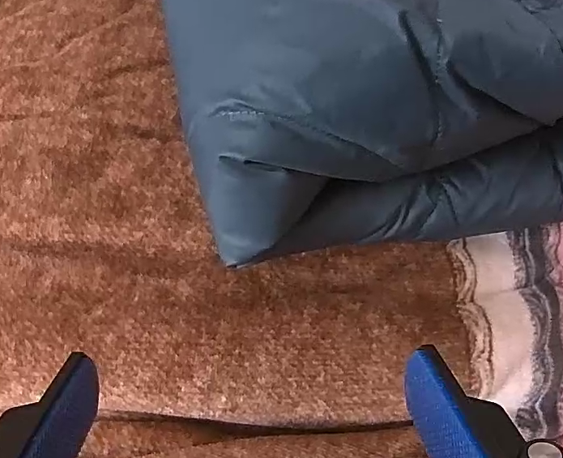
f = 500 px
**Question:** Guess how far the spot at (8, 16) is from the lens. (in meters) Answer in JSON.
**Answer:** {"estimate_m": 0.273}

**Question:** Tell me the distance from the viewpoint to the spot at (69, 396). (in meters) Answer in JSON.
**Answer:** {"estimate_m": 0.092}

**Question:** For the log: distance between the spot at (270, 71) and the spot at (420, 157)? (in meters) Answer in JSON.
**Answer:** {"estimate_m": 0.061}

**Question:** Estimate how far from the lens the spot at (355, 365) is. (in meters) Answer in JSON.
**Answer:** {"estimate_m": 0.194}

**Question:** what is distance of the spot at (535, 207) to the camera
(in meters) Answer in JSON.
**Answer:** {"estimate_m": 0.219}

